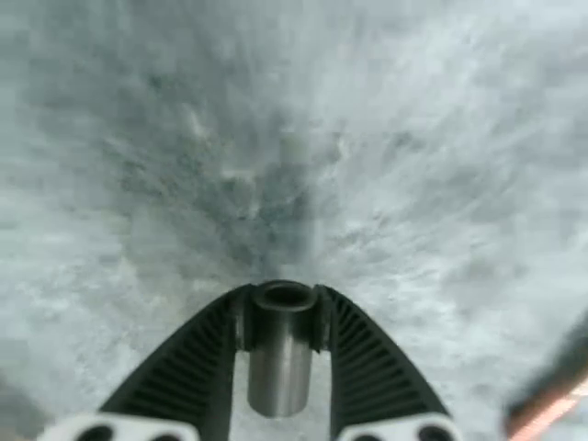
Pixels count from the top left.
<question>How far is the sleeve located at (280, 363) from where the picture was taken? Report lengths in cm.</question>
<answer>It's 11.2 centimetres away.</answer>
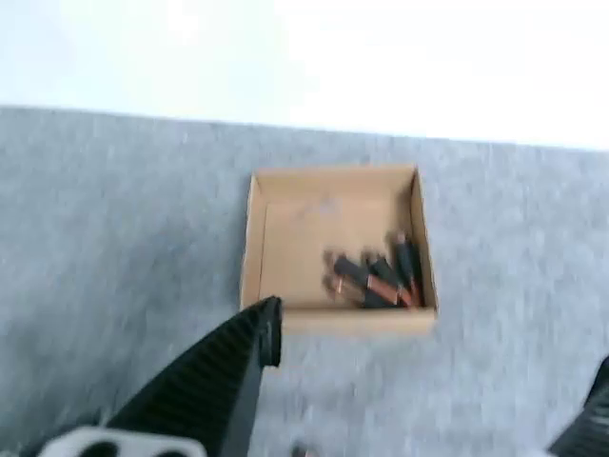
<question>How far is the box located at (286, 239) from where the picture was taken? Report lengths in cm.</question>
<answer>It's 41.9 centimetres away.</answer>
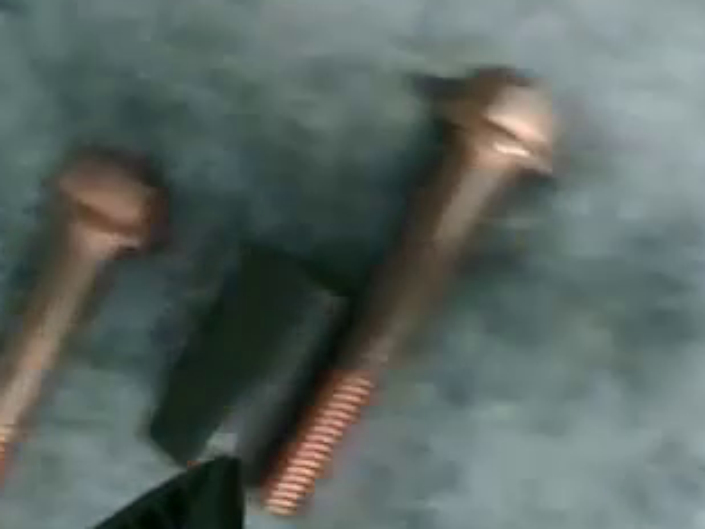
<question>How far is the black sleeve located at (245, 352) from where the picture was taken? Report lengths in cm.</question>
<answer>It's 14.5 centimetres away.</answer>
